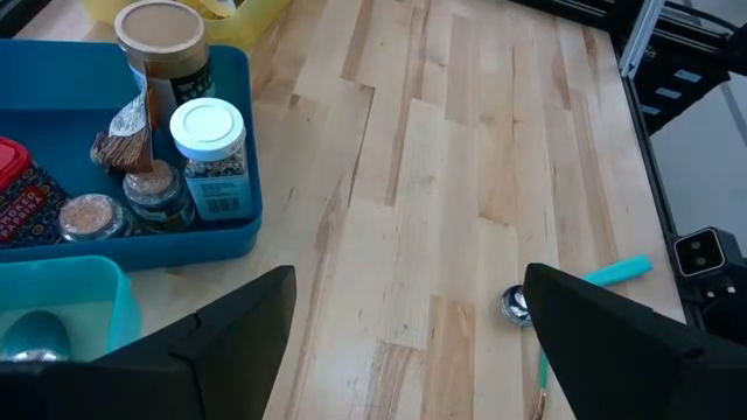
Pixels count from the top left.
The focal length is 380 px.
Tell me the width of the white-capped jar at (208, 130) in the real world. Answer in m. No need to be exact.
0.04

What distance separates the white-capped jar at (208, 130) from the camera in m? No need to be exact.
0.24

